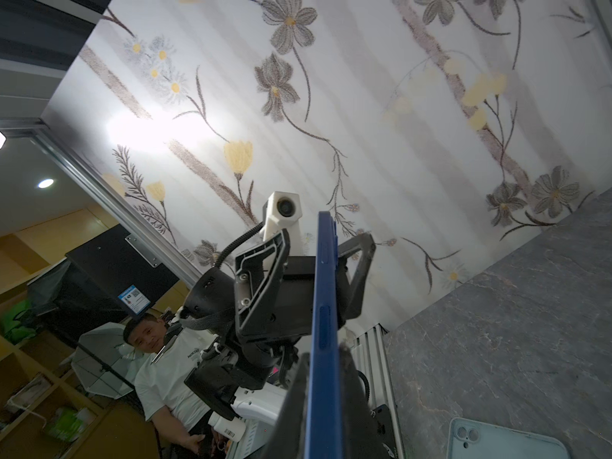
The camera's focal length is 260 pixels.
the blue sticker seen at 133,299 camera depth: 29.7in
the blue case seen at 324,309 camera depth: 3.6in
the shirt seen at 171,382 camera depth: 63.1in
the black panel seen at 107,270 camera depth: 29.1in
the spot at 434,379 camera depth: 19.9in
